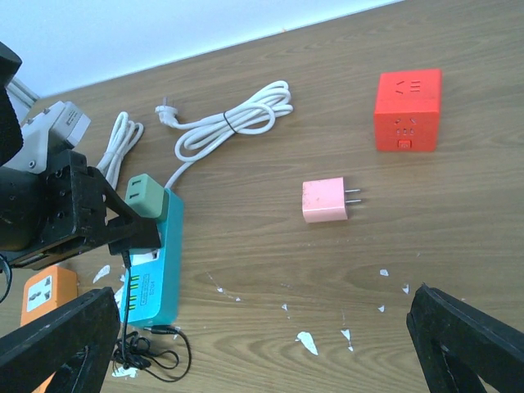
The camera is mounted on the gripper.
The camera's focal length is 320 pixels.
If objects are stored in an array ordered by image column, with index 0 at the left, which gets index 0: the plug located at (326,201) or the teal power strip located at (155,269)? The teal power strip
If the red cube located at (408,94) were pushed a little toward the right edge of the frame, would it get farther from the centre? Yes
In a mirrored copy of this image, which would be further right, the plug located at (326,201) or the red cube located at (408,94)? The plug
If the photo is revealed on screen with a downward wipe, which of the red cube located at (408,94) or the teal power strip located at (155,269) shows up first? The red cube
Trimming the image from the top edge downward, which of the plug located at (326,201) or the red cube located at (408,94) stays visible longer? The plug
